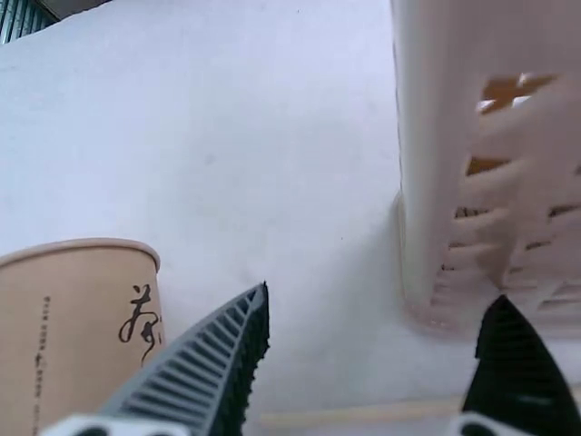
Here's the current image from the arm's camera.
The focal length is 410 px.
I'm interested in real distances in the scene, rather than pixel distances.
The spot at 522,88 lies at a distance from the spot at 222,218 of about 0.163 m.
Measured point to point, the spot at 232,242 and the spot at 45,272 are 0.085 m apart.
The depth of the spot at 232,242 is 0.204 m.
The spot at 521,96 lies at a distance from the spot at 483,196 of about 0.024 m.
Seen from the camera, the spot at 45,272 lies at a depth of 0.137 m.
From where the picture was taken, the spot at 522,88 is about 0.066 m away.
The distance between the lens and the spot at 483,196 is 0.085 m.
